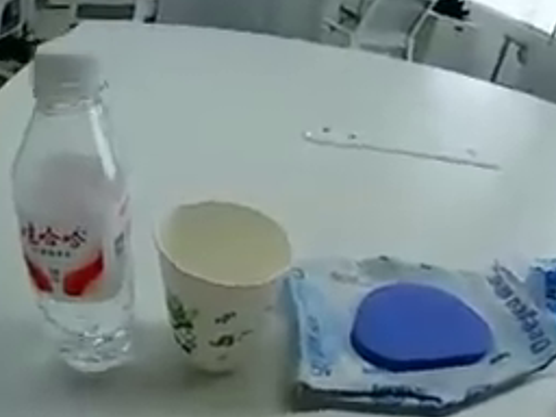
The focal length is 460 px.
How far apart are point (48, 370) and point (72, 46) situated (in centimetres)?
72.1

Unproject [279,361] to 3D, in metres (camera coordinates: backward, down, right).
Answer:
(-0.269, 0.092, -0.001)

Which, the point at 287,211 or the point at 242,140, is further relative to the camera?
the point at 242,140

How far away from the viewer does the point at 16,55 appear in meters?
2.740

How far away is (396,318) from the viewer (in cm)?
29.8

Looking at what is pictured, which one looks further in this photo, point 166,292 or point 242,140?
point 242,140

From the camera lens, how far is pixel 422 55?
3284 mm

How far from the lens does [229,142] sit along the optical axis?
0.516 metres

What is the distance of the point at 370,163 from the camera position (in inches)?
20.98

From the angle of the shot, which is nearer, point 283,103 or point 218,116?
point 218,116

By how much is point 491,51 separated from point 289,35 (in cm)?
307.2

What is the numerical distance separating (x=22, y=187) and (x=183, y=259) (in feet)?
0.329

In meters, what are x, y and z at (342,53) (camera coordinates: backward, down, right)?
(-1.040, -0.370, 0.140)

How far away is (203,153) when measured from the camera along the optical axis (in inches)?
19.07

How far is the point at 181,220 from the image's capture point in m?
0.248

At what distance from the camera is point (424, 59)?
329.9cm

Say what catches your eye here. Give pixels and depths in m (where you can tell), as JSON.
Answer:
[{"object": "flat wipes pack", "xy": [420, 329], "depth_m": 0.295}, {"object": "paper cup", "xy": [222, 279]}, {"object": "clear water bottle", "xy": [74, 224]}, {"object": "white table", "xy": [307, 198], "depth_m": 0.440}]

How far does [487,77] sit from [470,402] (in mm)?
3803
